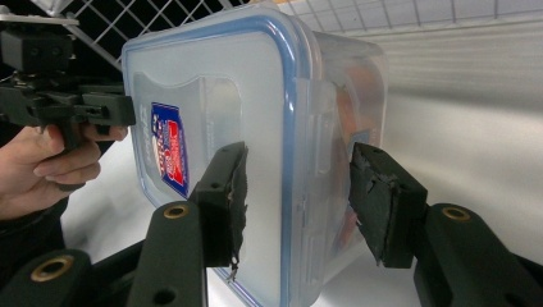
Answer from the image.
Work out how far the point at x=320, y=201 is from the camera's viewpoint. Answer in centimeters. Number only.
8.9

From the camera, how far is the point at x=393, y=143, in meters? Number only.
0.183

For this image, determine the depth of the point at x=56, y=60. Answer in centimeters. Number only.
25.7

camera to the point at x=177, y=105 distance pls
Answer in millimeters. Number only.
160

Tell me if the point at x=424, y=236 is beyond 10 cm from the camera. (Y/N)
N

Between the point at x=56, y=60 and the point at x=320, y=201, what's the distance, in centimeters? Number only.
29.2

